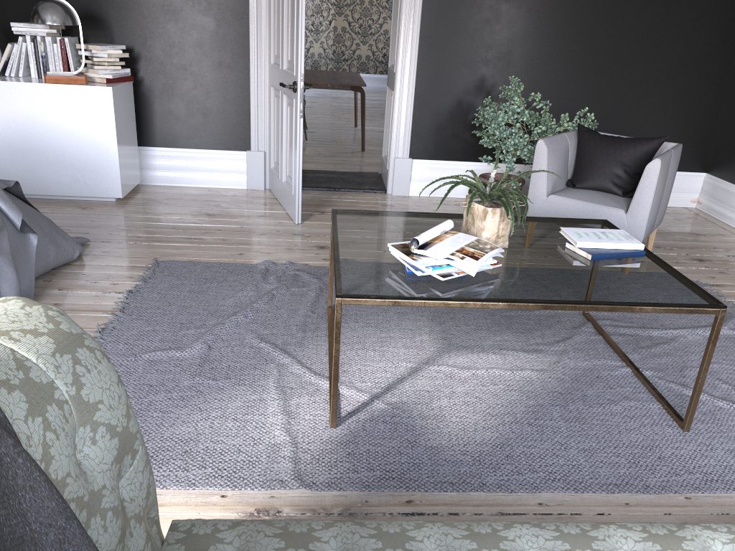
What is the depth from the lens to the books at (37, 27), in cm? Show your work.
Opposite edges: (10, 26), (64, 28)
Actual size parallel to the image plane ≈ 41.4 cm
Size in the image = √((64 - 10)² + (28 - 26)²) = 54 px
Focal length ≈ 640 px
Distance = focal length × actual size / size in the image = 640 × 41.4 / 54 = 490.7 cm
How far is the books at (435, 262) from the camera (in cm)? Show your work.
Opposite edges: (388, 250), (495, 264)
Actual size parallel to the image plane ≈ 42.3 cm
Size in the image = √((495 - 388)² + (264 - 250)²) = 108 px
Distance = focal length × actual size / size in the image = 640 × 42.3 / 108 = 250.7 cm
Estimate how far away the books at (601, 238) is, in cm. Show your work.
Opposite edges: (564, 237), (638, 240)
Actual size parallel to the image plane ≈ 33.5 cm
Size in the image = √((638 - 564)² + (240 - 237)²) = 74 px
Distance = focal length × actual size / size in the image = 640 × 33.5 / 74 = 289.7 cm
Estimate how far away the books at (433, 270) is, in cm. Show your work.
Opposite edges: (405, 271), (461, 269)
Actual size parallel to the image plane ≈ 21.8 cm
Size in the image = √((461 - 405)² + (271 - 269)²) = 56 px
Distance = focal length × actual size / size in the image = 640 × 21.8 / 56 = 249.1 cm
